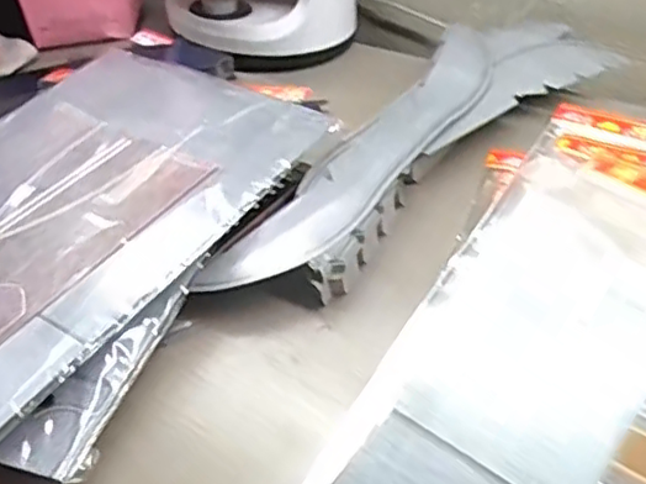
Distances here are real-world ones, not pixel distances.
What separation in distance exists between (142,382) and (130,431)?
3.4 cm

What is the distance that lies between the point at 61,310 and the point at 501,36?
0.519 m

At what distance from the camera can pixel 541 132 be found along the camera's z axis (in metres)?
0.678

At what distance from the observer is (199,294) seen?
539mm

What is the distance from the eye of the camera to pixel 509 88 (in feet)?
2.286

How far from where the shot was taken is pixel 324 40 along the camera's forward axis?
0.837 metres

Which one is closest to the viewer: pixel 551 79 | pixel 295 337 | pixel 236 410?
pixel 236 410

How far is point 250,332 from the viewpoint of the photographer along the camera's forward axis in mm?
534

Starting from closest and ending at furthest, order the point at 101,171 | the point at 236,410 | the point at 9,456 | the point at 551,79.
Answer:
the point at 9,456, the point at 236,410, the point at 101,171, the point at 551,79

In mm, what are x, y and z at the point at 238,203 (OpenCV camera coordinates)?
(-65, -30, 565)

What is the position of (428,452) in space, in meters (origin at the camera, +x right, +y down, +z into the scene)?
(0.040, 0.079, 0.278)

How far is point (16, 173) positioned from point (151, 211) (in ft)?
0.474

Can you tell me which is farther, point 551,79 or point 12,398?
point 551,79

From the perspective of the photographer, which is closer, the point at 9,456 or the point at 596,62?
the point at 9,456

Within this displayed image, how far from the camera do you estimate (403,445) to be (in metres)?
0.279

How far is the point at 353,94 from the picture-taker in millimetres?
831

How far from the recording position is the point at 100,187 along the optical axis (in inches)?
23.88

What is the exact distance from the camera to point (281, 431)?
1.583 ft

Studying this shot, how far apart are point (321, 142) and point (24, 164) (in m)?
0.258

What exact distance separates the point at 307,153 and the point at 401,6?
0.385 m

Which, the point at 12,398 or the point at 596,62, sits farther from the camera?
the point at 596,62

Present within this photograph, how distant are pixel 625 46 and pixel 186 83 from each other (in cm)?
46.3

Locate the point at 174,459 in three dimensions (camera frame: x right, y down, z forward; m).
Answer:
(-0.093, 0.136, 0.460)
